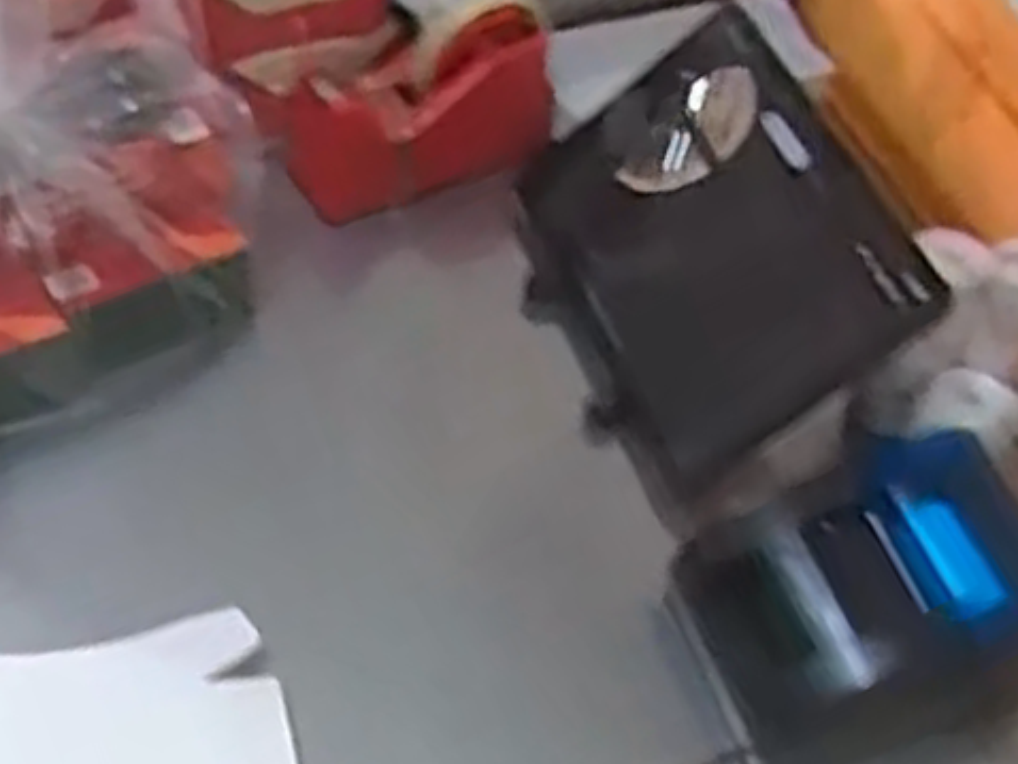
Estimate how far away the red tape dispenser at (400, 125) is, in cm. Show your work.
Opposite edges: (272, 148), (549, 49)
Actual size ≈ 18.1 cm
Apparent size = sqrt((549 - 272)^2 + (148 - 49)^2) = 294 px
Focal length ≈ 1500 px
Depth = focal length * actual size / apparent size = 1500 * 18.1 / 294 = 92.3 cm
